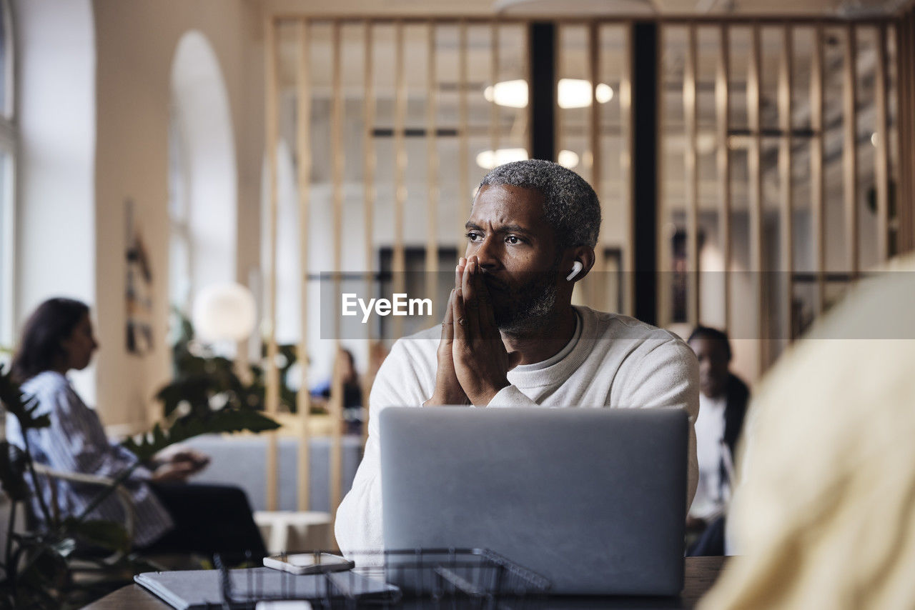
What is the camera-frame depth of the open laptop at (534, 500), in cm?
216.4
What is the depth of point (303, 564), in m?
2.34
